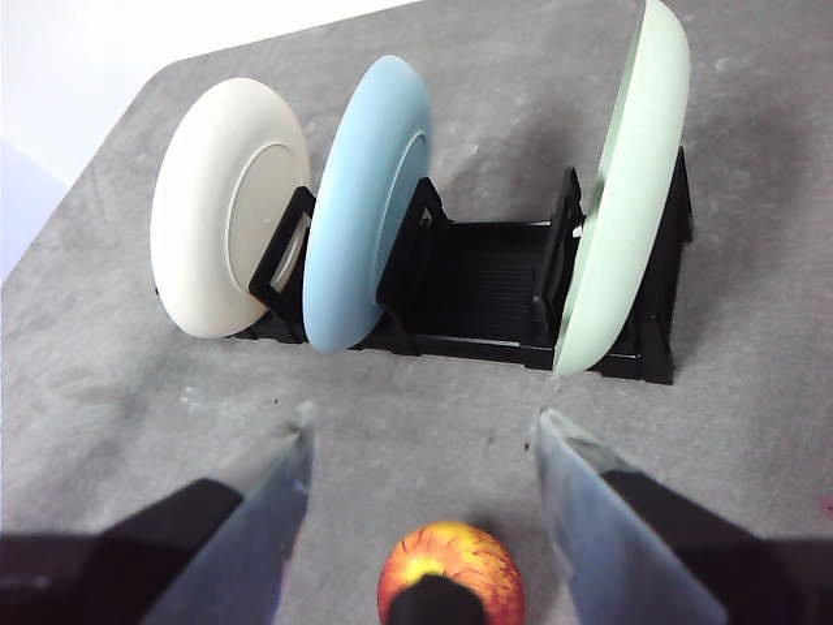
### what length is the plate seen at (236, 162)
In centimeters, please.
18.3 cm or so.

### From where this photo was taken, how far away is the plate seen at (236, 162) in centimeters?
Close to 39.8 cm.

